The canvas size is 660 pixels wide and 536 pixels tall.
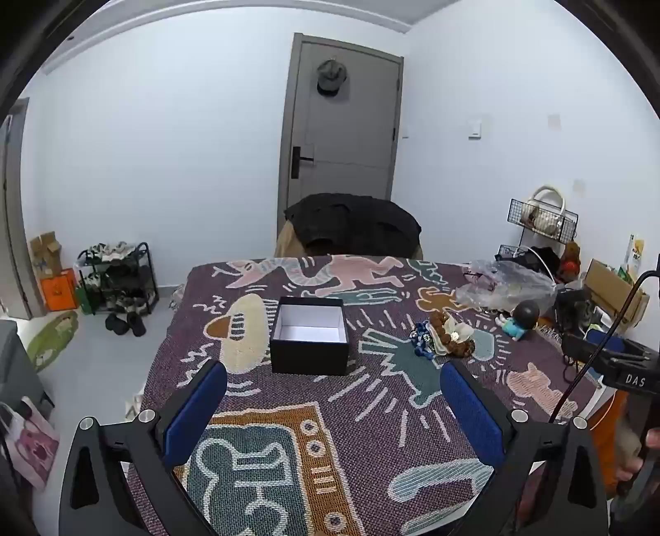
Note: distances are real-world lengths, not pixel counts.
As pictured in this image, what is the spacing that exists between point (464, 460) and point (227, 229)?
1853 millimetres

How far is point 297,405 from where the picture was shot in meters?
0.288

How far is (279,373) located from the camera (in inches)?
13.11

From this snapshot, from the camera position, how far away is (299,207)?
0.843 meters

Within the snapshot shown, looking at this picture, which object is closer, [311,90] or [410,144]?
[311,90]

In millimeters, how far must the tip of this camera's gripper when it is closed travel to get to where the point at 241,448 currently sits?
192

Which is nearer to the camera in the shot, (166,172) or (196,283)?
(196,283)

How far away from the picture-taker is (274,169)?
160.8 cm

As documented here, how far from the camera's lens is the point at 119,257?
4.218 ft

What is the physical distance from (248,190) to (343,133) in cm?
79.8

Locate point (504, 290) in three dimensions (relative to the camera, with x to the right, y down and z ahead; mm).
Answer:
(399, 8, 492)

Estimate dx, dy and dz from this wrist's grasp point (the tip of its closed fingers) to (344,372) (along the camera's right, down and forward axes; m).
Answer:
(0.017, 0.084, 0.208)

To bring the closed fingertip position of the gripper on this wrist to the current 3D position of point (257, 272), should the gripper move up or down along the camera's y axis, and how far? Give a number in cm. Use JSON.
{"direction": "up", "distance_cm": 6.9}

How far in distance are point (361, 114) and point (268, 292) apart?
168.7 cm

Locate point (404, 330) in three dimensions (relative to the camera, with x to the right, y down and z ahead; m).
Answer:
(0.135, 0.080, 0.453)

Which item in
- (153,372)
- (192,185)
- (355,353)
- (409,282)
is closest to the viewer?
(153,372)

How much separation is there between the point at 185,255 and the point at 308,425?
182.9 cm

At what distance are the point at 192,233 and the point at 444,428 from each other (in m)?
1.880

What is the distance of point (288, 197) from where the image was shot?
1.721 m

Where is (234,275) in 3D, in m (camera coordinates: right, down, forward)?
(-0.231, -0.028, 0.575)

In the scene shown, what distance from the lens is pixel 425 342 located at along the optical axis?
394mm

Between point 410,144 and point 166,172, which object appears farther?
point 410,144

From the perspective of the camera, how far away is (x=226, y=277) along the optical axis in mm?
563

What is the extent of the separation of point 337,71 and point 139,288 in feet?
6.766

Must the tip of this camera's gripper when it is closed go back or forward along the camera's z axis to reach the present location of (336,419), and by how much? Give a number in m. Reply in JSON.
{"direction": "forward", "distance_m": 0.143}

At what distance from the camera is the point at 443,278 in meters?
0.682

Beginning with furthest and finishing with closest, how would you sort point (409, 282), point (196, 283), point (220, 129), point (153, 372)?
point (220, 129) → point (409, 282) → point (196, 283) → point (153, 372)
